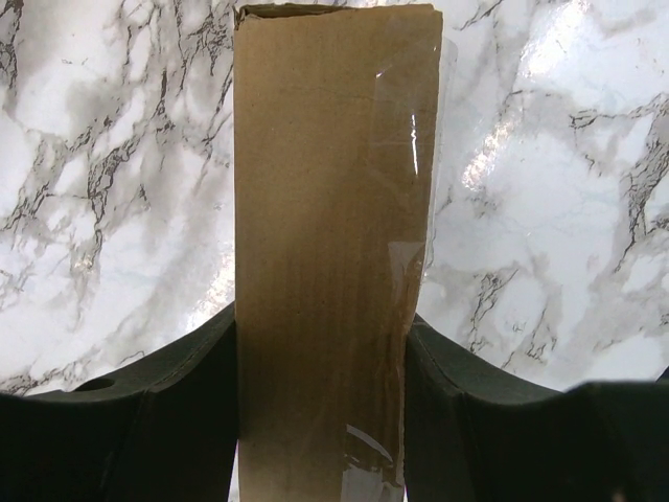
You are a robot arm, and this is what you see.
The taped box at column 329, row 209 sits 10.7 centimetres from the camera.
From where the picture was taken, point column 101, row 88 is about 19.0 centimetres away.
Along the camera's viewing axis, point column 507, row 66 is 19.2 centimetres out.
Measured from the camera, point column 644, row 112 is 19.7 centimetres away.
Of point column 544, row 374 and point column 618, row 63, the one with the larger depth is point column 544, row 374.
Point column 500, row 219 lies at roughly 20.6 centimetres from the camera.
